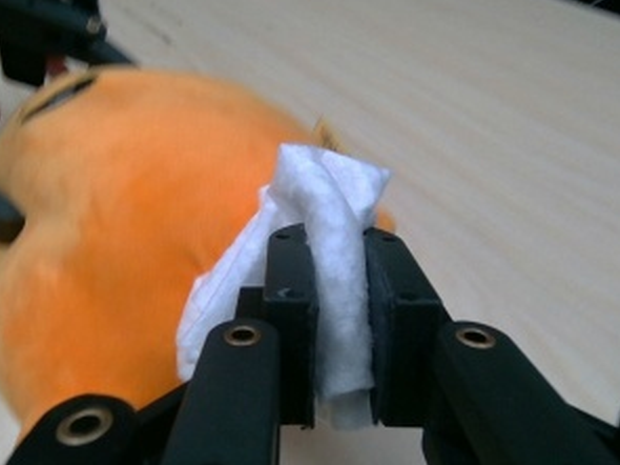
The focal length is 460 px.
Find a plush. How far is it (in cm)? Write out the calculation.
Position in the image: (133, 158)
Edges: (5, 396), (201, 77)
Size in the image = sqrt((201 - 5)^2 + (396 - 77)^2) = 374 px
Real size: about 11.2 cm
Depth = focal length * real size / size in the image = 460 * 11.2 / 374 = 13.8 cm
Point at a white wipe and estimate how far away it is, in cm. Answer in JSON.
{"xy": [324, 190], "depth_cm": 9.9}
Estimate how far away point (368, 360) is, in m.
0.081
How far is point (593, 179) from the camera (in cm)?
25.4
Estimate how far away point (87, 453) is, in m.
0.050
